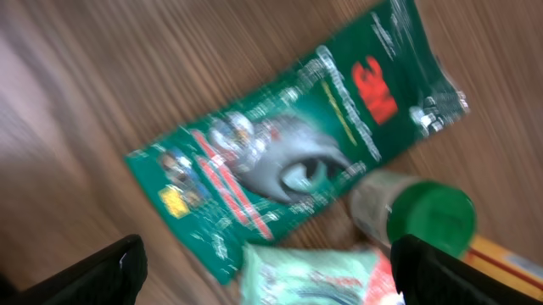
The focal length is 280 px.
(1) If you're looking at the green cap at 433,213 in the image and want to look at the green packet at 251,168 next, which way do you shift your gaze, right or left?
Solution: Left.
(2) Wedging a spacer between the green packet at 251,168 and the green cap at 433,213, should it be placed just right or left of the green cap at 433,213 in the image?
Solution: Left.
